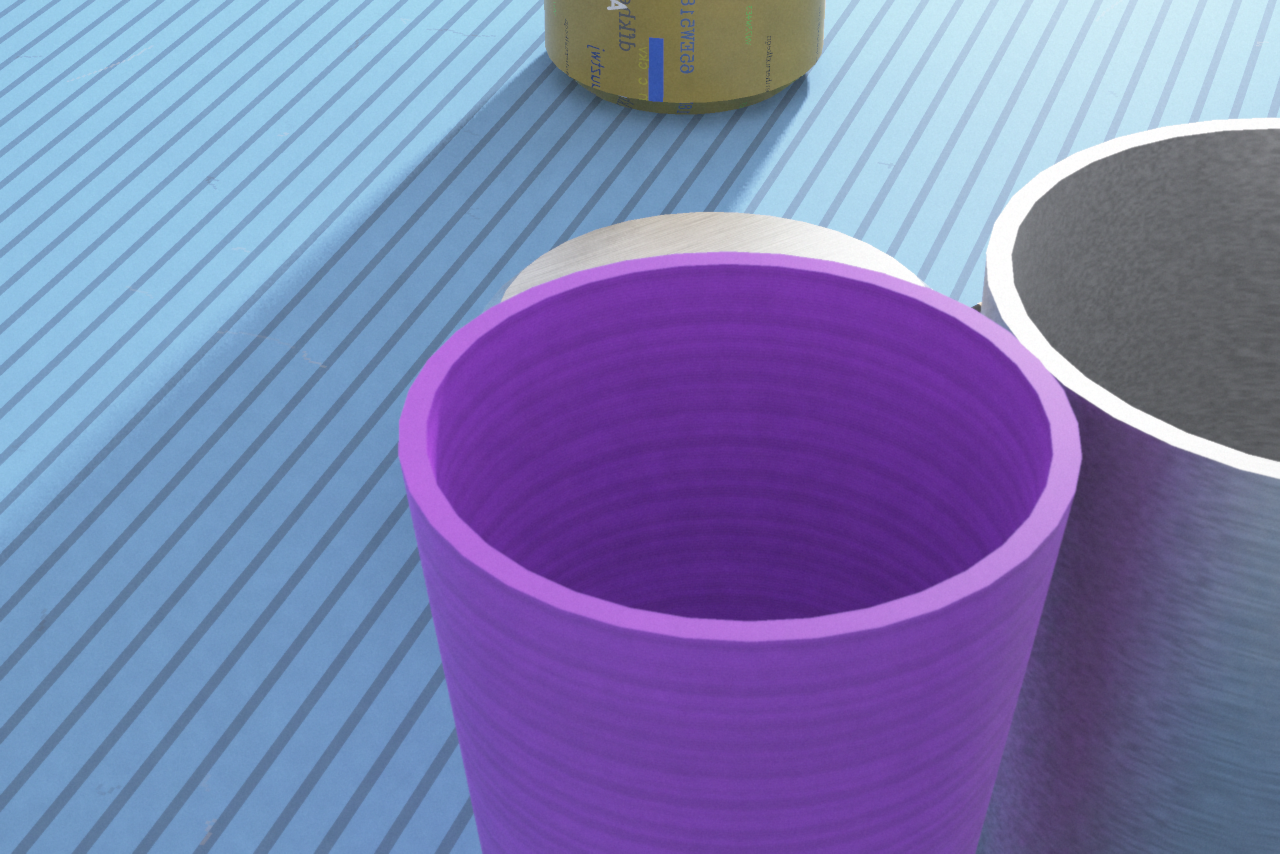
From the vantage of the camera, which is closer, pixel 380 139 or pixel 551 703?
pixel 551 703

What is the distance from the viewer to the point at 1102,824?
288 mm

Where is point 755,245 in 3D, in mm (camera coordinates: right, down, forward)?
(21, -33, 414)

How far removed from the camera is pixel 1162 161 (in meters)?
0.316

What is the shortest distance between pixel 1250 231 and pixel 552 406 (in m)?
0.111

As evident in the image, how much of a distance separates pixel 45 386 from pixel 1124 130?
0.250 m

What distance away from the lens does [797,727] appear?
0.228 meters

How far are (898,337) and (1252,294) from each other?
0.081 meters

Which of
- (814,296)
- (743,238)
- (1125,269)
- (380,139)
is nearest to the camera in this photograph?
(814,296)

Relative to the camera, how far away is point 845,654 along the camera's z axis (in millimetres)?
222

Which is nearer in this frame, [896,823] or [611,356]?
[896,823]

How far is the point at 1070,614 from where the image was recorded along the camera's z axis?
0.277 meters

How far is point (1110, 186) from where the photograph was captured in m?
0.313

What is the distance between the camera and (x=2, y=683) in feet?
1.208

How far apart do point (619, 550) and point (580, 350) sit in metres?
0.030

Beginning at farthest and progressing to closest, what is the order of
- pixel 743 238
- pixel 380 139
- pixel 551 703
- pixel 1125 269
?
pixel 380 139
pixel 743 238
pixel 1125 269
pixel 551 703

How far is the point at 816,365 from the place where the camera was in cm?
28.2

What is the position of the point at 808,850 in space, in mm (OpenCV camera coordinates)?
(18, 45, 241)

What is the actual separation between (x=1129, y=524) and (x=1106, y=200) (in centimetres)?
6.7

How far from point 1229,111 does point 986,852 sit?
0.275 meters

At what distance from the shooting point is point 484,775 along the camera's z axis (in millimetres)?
256

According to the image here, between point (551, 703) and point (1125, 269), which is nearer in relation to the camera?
point (551, 703)

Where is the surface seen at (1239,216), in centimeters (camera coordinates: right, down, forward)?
(8.5, -3.0, 32.4)
